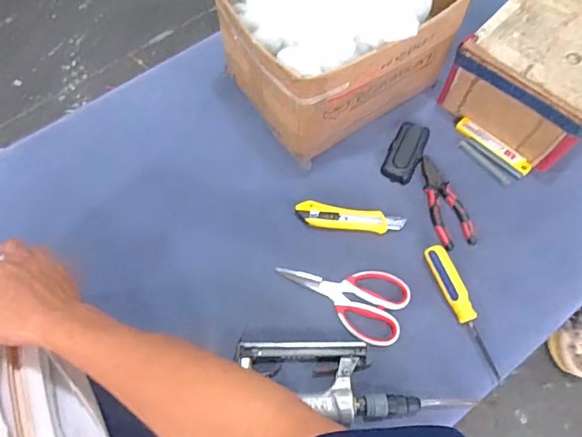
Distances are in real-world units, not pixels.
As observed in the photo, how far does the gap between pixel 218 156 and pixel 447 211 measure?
38.1cm

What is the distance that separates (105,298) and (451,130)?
24.09 inches

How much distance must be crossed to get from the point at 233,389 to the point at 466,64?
1.960ft

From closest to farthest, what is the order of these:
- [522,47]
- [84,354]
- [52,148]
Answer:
[84,354]
[522,47]
[52,148]

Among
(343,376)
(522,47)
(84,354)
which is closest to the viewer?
(84,354)

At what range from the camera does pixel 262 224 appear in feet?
2.289

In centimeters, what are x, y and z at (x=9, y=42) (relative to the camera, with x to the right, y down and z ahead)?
(-115.7, -72.2, 183.4)

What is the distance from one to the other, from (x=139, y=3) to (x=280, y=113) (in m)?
1.588

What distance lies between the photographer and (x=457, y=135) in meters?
0.761

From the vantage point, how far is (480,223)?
0.691 meters

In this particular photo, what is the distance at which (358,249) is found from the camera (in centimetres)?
68.0

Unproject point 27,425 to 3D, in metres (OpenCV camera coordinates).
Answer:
(-0.256, 0.201, 0.423)

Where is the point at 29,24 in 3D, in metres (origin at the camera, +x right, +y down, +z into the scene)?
(-1.098, -0.813, 1.872)

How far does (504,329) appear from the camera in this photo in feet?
2.123

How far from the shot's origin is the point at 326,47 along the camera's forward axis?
0.613m

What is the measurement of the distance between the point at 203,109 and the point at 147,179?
162 millimetres

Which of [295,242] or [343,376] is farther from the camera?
[295,242]

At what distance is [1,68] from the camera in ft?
5.880

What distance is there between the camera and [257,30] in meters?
0.636

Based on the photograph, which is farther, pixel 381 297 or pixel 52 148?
pixel 52 148

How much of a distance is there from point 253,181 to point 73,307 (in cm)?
38.1

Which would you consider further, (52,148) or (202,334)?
(52,148)

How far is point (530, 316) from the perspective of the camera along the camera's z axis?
66.5 cm
